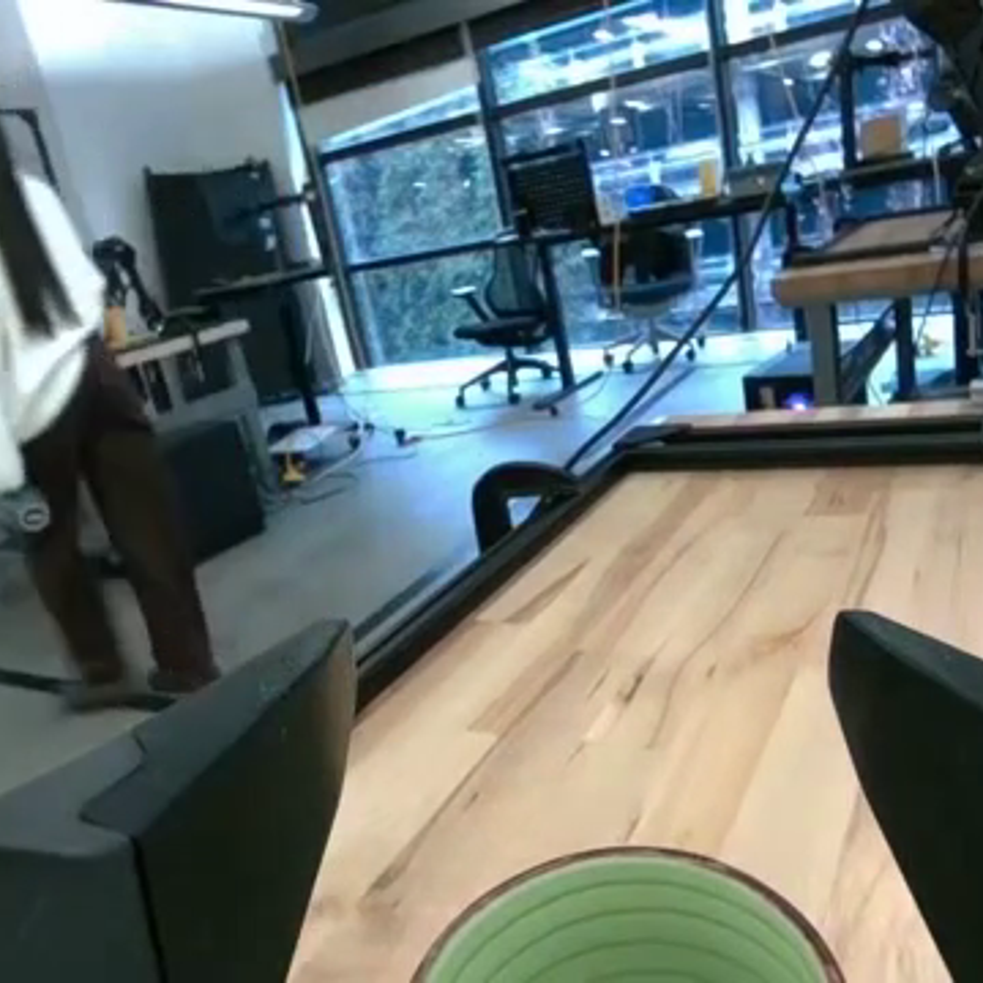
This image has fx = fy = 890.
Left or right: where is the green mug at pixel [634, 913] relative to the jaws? Right, no doubt.
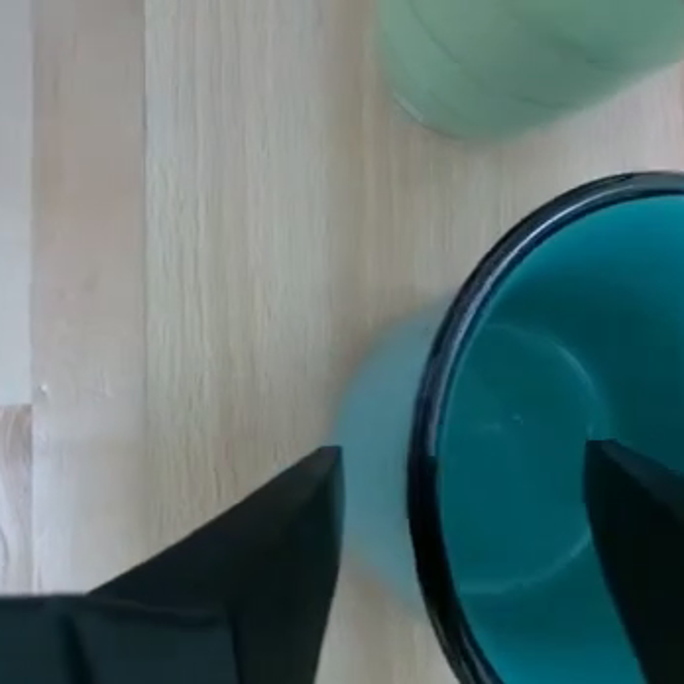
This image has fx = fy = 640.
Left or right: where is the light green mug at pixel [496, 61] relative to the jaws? Right, no doubt.
